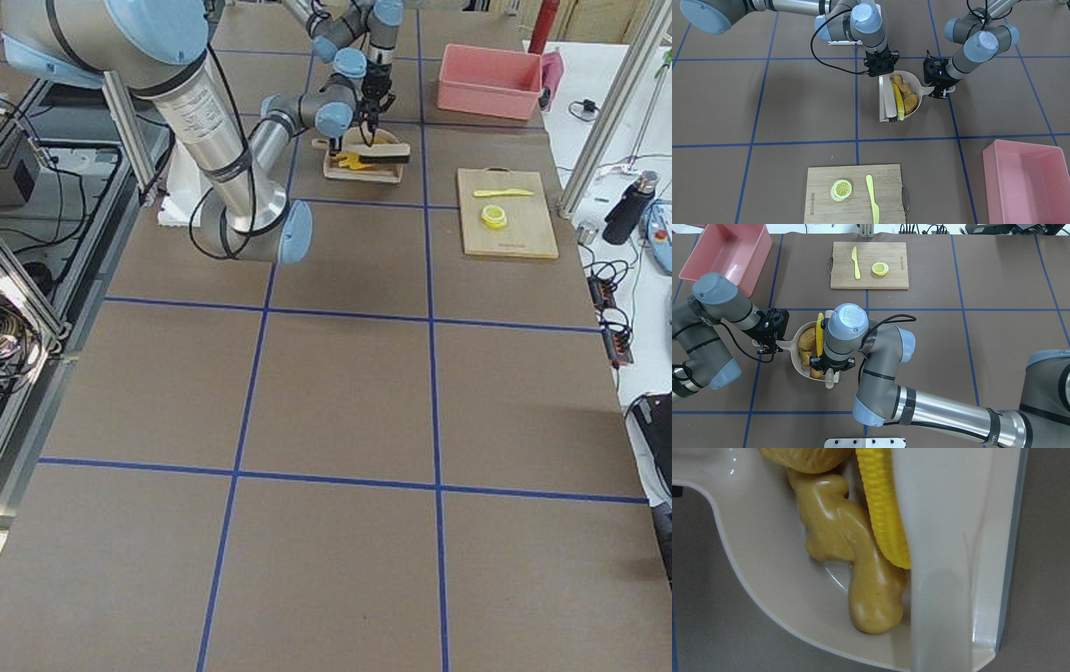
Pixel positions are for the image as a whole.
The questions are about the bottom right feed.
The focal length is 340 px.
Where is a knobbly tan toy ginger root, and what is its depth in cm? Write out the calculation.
Position in the image: (852, 548)
Edges: (800, 473), (896, 624)
Size in pixels = √((896 − 800)² + (624 − 473)²) = 179 px
Physical size ≈ 10.8 cm
Distance = focal length × physical size ÷ size in pixels = 340 × 10.8 ÷ 179 = 20.5 cm
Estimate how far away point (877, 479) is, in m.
0.163
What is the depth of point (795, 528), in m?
0.234
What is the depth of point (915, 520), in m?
0.132
